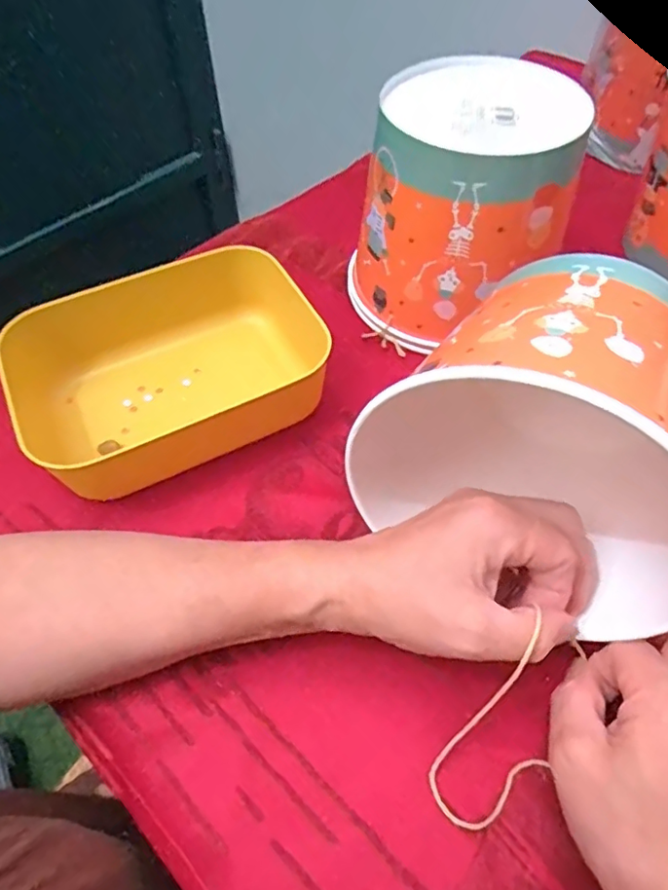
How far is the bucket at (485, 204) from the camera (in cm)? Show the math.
Edges: (482, 55), (426, 354)
True span ≈ 21.2 cm
Span in pixels = √((482 − 426)² + (354 − 55)²) = 304 px
Focal length ≈ 560 px
Depth = focal length × true span ÷ span in pixels = 560 × 21.2 ÷ 304 = 39.1 cm
